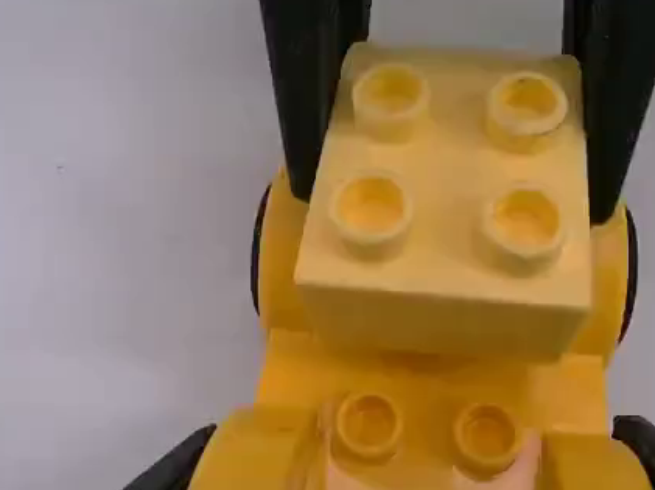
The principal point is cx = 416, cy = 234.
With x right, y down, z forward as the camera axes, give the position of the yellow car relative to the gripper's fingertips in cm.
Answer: (0.2, -1.2, -0.3)
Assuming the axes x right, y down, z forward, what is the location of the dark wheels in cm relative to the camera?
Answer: (3.6, 0.7, 10.1)
